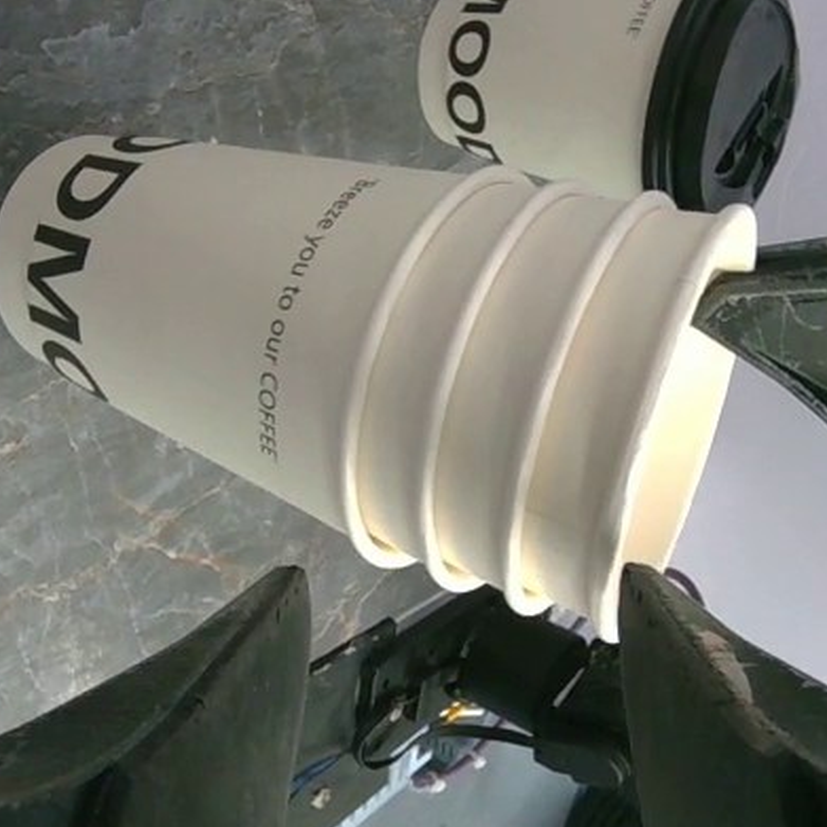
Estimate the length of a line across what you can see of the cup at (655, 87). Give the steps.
Real size ≈ 13.8 cm
Endpoints: (419, 87), (796, 87)
Size in pixels = 796 − 419 = 377 px
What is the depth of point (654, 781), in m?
0.119
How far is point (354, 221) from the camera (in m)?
0.171
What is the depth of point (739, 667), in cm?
10.0
